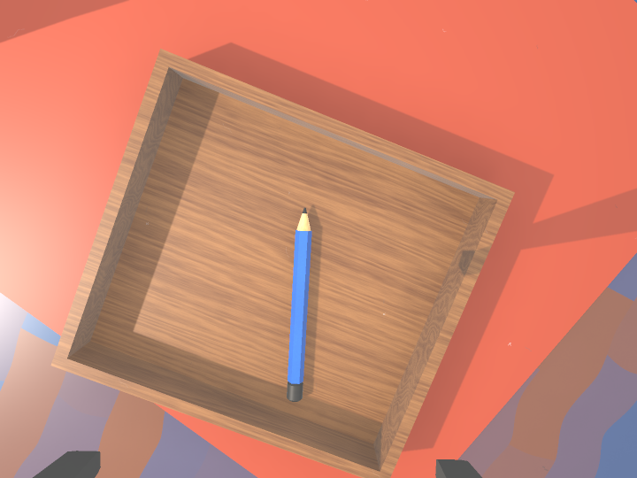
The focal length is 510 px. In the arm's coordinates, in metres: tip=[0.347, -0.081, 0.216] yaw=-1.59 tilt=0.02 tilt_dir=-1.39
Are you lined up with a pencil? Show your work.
Pencil: at (299, 309)
Going straight down, the gripper lands at: (289, 315)
Offset right in the picture ≈ 0.005 m
Offset up in the picture ≈ 0.004 m
Picture right, in the arm's axes = (cos(yaw), sin(yaw)) = (cos(-1.59), sin(-1.59)) = (-0.019, -1.000)
Picture up, in the arm's axes = (-sin(yaw), cos(yaw)) = (1.000, -0.019)
Move = offset right × picture right + offset up × picture up = 0.005 × (-0.019, -1.000) + 0.004 × (1.000, -0.019) = (0.004, -0.005) m
Goal = tip + move = (0.347, -0.081) + (0.004, -0.005) = (0.351, -0.086) m
Distance to move = √(0.004² + (-0.005)²) = 0.006 m
Lined up (within 0.02 m)? 0.006 < 0.02, so yes
